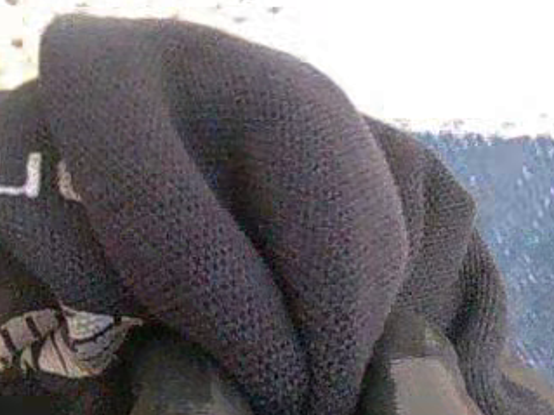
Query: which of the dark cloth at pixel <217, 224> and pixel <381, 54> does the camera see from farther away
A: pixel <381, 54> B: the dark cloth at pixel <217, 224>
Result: A: pixel <381, 54>
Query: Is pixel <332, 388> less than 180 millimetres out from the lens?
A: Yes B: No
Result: A: Yes
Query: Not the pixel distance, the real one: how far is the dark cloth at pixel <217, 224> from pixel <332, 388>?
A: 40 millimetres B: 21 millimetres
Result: B: 21 millimetres
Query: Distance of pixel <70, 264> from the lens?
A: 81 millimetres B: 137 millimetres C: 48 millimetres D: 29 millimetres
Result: A: 81 millimetres
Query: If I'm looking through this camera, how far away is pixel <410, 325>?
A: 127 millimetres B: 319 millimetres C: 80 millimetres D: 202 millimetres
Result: C: 80 millimetres
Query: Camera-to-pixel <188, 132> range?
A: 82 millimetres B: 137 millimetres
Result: A: 82 millimetres
